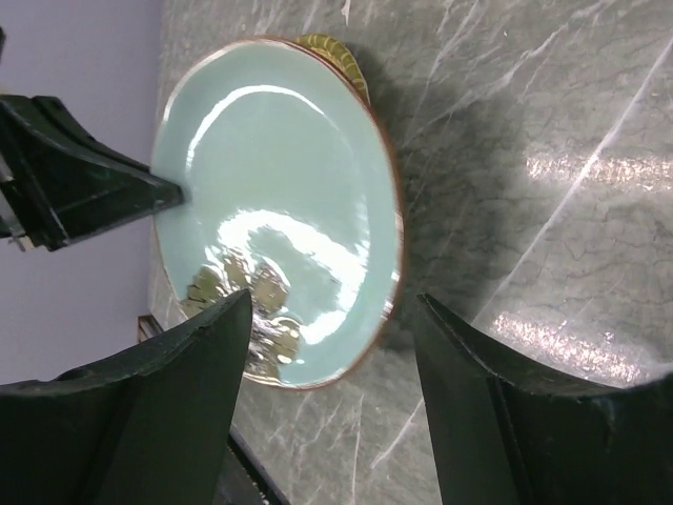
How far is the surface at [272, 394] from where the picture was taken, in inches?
Around 15.5 inches.

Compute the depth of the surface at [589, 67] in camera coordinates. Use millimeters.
Around 174 millimeters.

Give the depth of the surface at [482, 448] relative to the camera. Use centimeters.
Around 7.3 centimeters.

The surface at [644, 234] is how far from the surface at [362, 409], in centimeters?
Around 20.6 centimeters.

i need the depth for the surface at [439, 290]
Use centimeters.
Around 23.8 centimeters.

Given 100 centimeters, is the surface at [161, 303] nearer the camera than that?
Yes.

